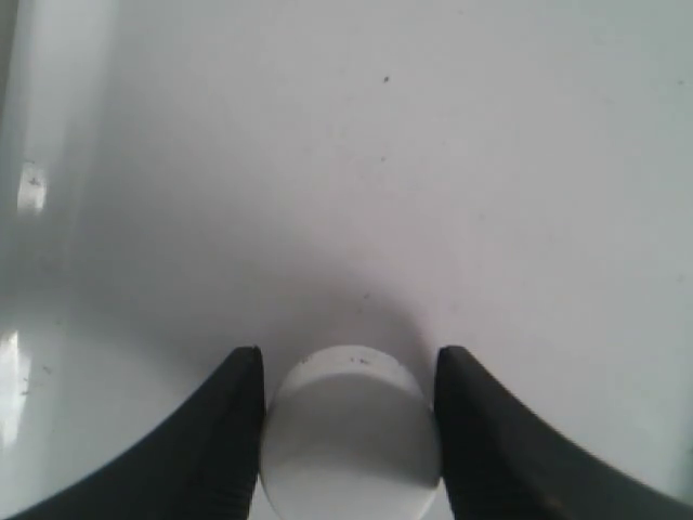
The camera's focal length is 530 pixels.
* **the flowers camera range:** Not in view
* **pixel (407, 297) distance from lens:** 0.129 m
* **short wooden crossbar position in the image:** Not in frame
